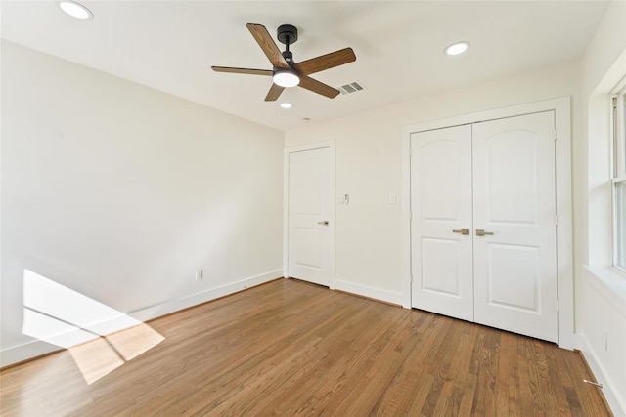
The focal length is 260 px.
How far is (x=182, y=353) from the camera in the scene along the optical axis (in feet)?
7.30

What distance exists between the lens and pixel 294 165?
14.3 ft

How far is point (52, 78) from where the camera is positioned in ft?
7.24

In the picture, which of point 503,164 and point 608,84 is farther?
point 503,164

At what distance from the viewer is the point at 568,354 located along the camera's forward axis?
2.17m

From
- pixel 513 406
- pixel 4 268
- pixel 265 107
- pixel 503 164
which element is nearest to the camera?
pixel 513 406

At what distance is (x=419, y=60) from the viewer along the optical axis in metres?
2.27

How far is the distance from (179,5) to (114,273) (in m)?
2.44

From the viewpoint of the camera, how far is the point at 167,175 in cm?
298

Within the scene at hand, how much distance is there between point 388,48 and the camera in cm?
210

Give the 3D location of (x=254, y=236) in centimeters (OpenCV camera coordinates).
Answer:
(-90, 44, 401)

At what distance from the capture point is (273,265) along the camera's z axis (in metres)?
4.31

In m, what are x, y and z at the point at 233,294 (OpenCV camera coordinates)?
(-1.12, 1.21, 3.63)

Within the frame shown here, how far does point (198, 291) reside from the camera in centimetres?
328

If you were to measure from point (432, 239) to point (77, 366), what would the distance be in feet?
11.4

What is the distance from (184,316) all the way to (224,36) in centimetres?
284

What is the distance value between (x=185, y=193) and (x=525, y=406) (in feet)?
11.7

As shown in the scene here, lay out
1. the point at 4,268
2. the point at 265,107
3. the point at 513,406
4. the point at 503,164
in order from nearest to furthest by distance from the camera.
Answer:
the point at 513,406 < the point at 4,268 < the point at 503,164 < the point at 265,107

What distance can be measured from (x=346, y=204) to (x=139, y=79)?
281 centimetres

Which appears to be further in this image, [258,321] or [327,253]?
[327,253]

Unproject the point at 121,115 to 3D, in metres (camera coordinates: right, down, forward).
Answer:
(-1.93, -0.94, 2.61)

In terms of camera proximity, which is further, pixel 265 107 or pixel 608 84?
pixel 265 107

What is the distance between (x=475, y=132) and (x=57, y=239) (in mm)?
4080
